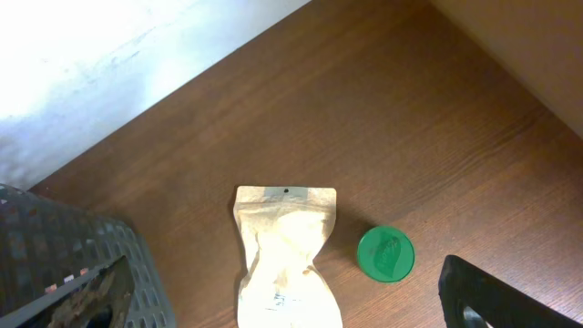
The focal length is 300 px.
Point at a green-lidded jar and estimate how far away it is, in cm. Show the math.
Pixel: (385, 253)
Edges: (357, 254), (414, 254)
Apparent size = 414 - 357 = 57 px
Real size ~ 6.4 cm
Depth = focal length * real size / apparent size = 300 * 6.4 / 57 = 33.7 cm
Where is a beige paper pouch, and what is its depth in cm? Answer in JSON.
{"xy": [284, 214], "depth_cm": 43.1}
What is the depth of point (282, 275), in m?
0.40
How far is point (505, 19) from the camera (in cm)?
42.5
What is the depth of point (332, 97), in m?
0.51
